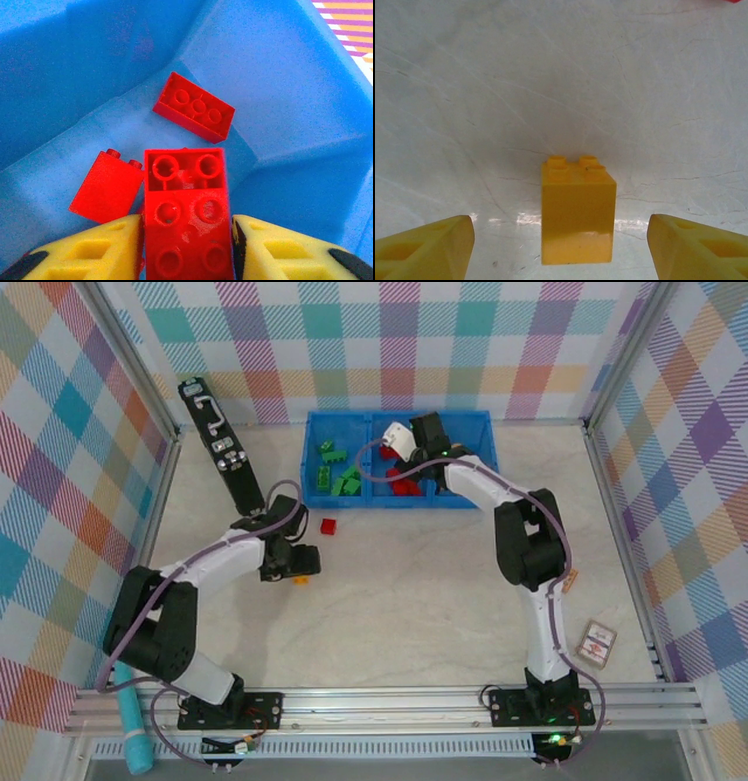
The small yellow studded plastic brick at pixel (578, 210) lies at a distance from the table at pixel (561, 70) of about 0.068m.
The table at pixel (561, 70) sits 0.115m from the camera.
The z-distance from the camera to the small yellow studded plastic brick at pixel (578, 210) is 0.095m.
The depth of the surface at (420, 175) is 0.119m.
